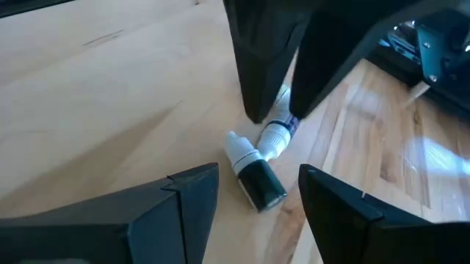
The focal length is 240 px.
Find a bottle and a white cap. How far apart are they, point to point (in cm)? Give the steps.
Bottle: pixel (258, 182), depth ~ 12.1 cm
White cap: pixel (242, 152), depth ~ 12.9 cm
Offset across the image ~ 1.6 cm
Depth offset = 12.9 - 12.1 = 0.8 cm
Straight-line distance = sqrt(offset across the image**2 + depth offset**2) = sqrt(1.6**2 + 0.8**2) = 1.8 cm
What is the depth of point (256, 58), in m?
0.087
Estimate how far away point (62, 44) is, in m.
0.153
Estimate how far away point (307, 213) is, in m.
0.096
